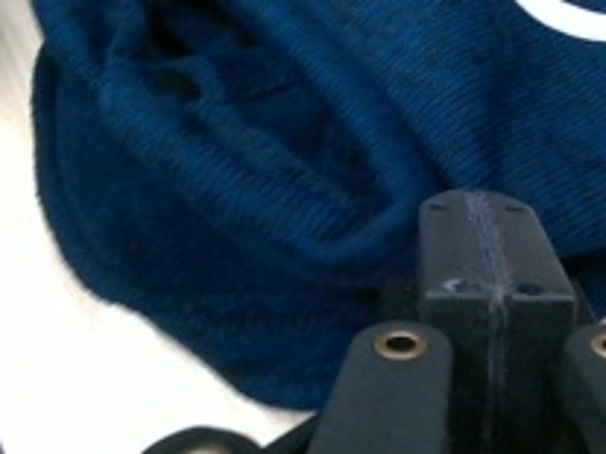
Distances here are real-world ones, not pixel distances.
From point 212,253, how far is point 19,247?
0.079 metres

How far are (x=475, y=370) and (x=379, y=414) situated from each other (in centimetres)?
2.2

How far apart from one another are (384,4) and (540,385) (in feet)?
0.399

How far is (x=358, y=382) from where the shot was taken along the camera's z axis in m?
0.066

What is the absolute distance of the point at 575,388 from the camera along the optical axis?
66mm

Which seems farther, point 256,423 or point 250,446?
point 256,423

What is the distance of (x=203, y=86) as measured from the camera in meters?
0.175

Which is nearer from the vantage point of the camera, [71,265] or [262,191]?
[262,191]

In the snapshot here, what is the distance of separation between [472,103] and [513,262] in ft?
0.254

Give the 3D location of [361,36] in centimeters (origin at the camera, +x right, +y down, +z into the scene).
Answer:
(1.6, -5.0, 16.5)

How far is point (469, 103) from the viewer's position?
0.497ft

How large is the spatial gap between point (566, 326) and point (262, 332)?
0.110 m

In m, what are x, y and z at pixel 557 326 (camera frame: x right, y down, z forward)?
(0.032, 0.012, 0.076)

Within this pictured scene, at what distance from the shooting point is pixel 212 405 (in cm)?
17.9

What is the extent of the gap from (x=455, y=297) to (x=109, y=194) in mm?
145

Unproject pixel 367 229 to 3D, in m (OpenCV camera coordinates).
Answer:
(0.014, 0.001, 0.140)

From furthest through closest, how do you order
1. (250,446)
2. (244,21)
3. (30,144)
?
(30,144) > (244,21) > (250,446)

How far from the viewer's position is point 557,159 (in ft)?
0.502

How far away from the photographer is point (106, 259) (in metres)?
0.197

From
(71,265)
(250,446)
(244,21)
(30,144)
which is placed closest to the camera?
(250,446)

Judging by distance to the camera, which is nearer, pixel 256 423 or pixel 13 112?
pixel 256 423

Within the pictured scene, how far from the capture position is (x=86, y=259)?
0.663 ft

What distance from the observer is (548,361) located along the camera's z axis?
0.076 meters
